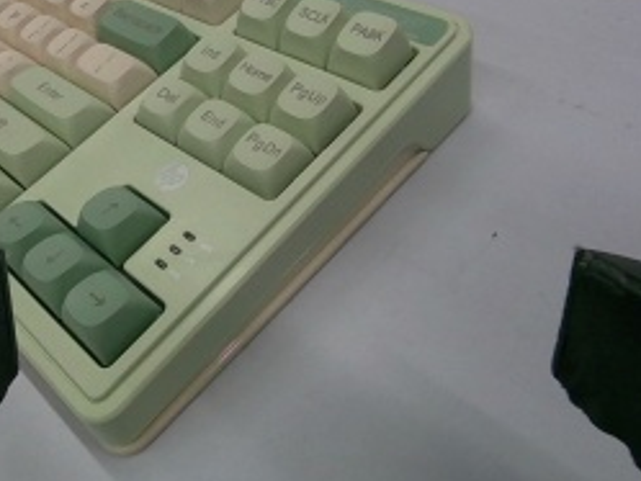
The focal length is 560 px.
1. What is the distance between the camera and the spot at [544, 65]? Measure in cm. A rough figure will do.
20 centimetres
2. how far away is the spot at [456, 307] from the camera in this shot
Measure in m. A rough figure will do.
0.15 metres
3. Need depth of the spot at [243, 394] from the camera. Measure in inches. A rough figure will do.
5 inches
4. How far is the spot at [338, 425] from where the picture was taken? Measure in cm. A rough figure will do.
13 centimetres
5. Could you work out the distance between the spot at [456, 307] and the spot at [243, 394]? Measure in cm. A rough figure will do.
6 centimetres
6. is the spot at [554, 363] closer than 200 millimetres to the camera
yes
